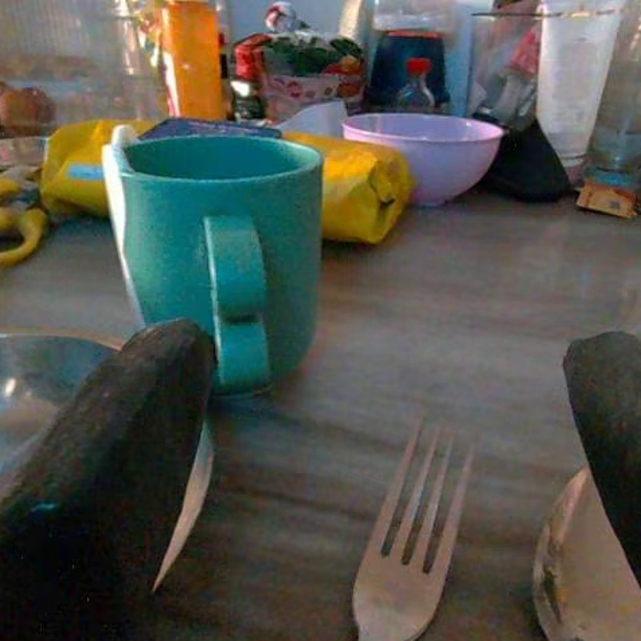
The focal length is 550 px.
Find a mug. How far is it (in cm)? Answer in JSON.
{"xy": [217, 215], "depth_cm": 17.5}
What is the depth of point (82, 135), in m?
0.378
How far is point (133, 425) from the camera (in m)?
0.067
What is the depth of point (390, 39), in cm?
56.5
